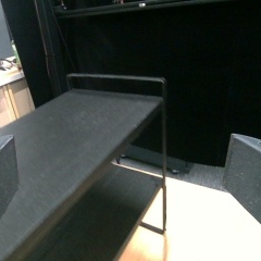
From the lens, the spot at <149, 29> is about 1.24 m away.
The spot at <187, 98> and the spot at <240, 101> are 0.25 m apart.
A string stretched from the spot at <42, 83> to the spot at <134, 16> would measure 0.68 m.
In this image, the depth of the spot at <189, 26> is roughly 1.16 m.
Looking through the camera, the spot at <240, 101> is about 1.22 m away.
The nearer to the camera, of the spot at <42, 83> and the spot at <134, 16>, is the spot at <134, 16>.
